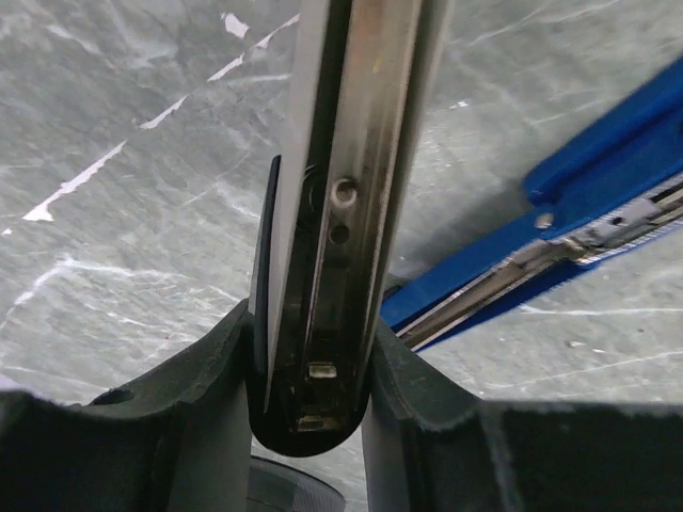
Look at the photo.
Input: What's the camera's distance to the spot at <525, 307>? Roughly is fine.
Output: 215 millimeters
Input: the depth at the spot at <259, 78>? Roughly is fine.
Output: 156 millimeters
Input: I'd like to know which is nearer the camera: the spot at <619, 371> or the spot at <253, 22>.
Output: the spot at <253, 22>
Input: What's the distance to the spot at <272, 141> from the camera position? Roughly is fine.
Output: 175 millimeters
